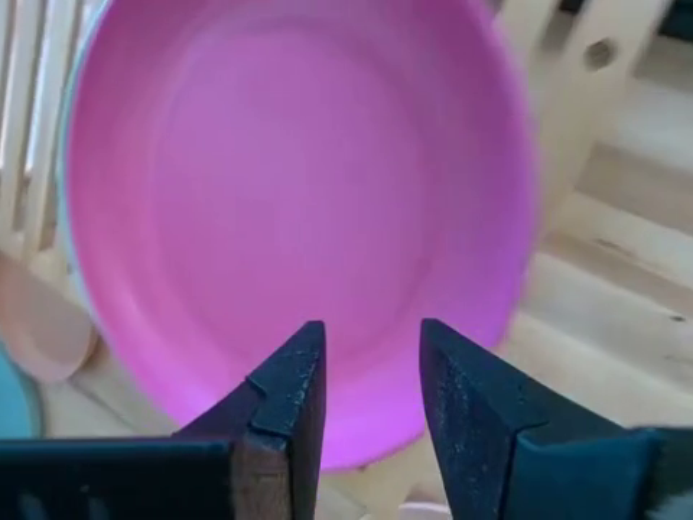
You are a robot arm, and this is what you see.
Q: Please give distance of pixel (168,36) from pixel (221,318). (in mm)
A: 120 mm
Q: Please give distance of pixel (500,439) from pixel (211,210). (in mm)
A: 164 mm
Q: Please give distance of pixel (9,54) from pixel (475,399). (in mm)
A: 312 mm
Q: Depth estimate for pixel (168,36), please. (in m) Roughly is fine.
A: 0.19 m
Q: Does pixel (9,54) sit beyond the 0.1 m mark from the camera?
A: yep
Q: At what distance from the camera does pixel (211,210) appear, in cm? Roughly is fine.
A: 20 cm
